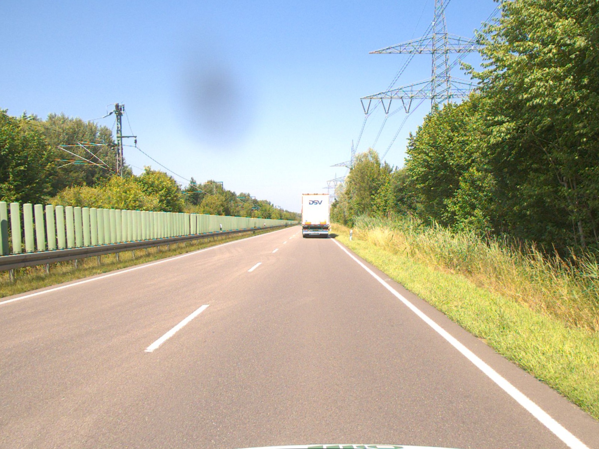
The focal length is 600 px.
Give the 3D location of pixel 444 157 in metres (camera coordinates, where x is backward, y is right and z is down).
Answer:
(-26.76, 6.49, -2.84)

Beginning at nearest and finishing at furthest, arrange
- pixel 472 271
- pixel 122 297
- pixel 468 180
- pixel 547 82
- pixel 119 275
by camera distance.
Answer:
pixel 547 82 < pixel 122 297 < pixel 472 271 < pixel 119 275 < pixel 468 180

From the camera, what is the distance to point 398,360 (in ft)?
22.1

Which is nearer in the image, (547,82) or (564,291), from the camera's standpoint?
(564,291)

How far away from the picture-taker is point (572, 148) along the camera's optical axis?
14950 millimetres

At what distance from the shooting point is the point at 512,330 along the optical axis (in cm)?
791

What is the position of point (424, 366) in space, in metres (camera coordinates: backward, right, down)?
(-6.44, 1.34, 1.45)

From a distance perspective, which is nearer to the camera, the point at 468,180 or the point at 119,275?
the point at 119,275

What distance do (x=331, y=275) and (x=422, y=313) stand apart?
720 centimetres

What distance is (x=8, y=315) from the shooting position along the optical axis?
10.2 metres

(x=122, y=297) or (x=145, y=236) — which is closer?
(x=122, y=297)

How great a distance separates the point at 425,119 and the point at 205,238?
61.0ft

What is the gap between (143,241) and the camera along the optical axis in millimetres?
24852

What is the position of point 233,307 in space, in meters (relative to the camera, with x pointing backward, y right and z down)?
(-10.89, -1.19, 1.42)

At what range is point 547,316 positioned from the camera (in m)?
10.4

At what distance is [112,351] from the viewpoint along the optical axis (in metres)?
7.22

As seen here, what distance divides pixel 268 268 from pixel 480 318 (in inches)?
454

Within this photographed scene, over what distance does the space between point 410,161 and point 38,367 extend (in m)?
27.2

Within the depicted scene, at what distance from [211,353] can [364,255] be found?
19.7 meters

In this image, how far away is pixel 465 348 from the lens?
24.3 ft

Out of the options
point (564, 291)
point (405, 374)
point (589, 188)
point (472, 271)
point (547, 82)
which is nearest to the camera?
point (405, 374)

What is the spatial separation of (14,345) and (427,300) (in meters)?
7.47

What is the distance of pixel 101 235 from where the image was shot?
21.3m
